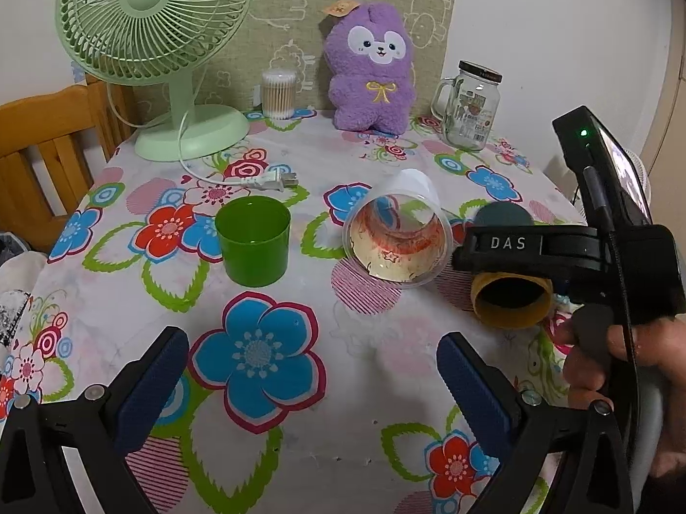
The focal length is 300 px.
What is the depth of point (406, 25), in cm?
40.1
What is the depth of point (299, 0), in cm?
35.9
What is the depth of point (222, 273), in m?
0.223
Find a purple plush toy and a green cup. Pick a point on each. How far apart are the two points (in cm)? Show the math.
Purple plush toy: at (369, 50), depth ≈ 36.1 cm
Green cup: at (252, 226), depth ≈ 22.3 cm
Difference across the image ≈ 29.5 cm
Depth difference = 36.1 − 22.3 = 13.8 cm
Distance = √(difference across the image² + depth difference²) = √(29.5² + 13.8²) = 32.6 cm
